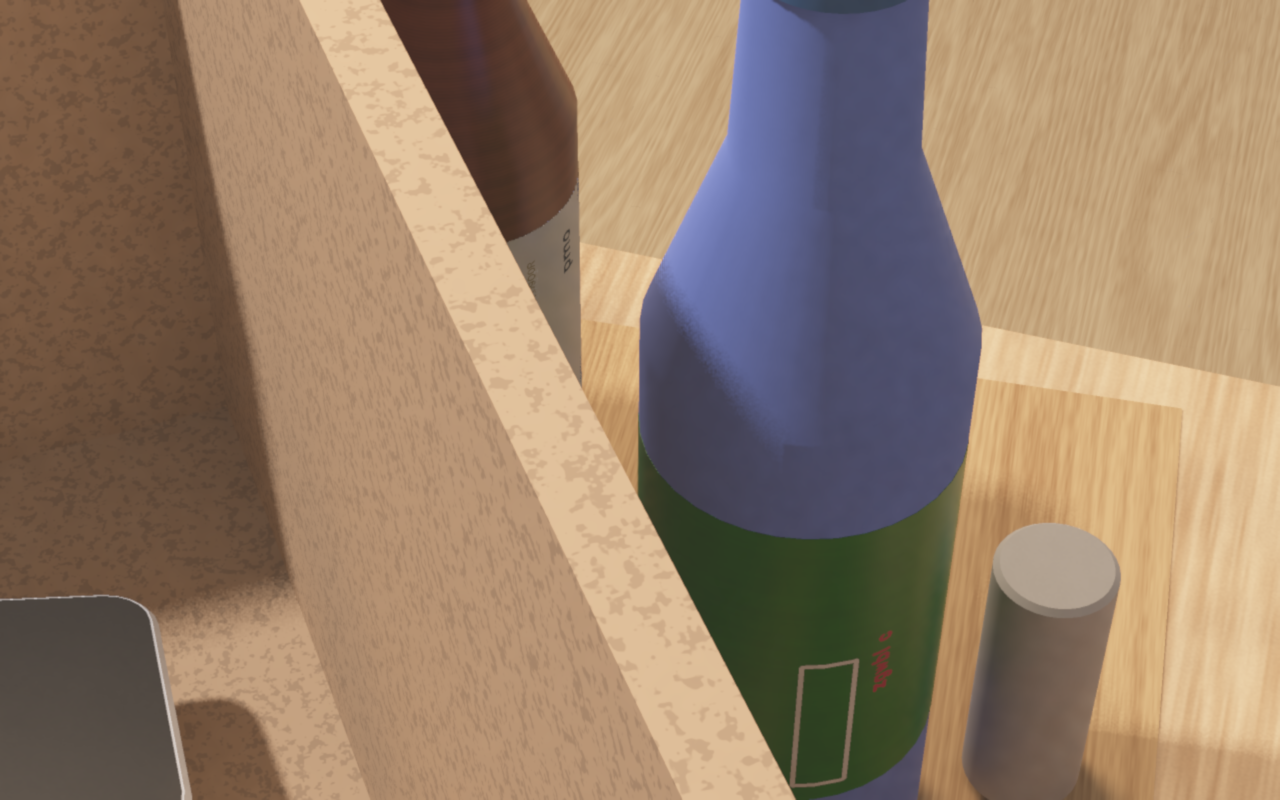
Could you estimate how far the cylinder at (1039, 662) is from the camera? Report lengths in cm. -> 48 centimeters
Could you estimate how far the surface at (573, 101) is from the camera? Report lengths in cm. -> 50 centimeters
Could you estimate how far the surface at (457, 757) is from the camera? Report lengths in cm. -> 38 centimeters
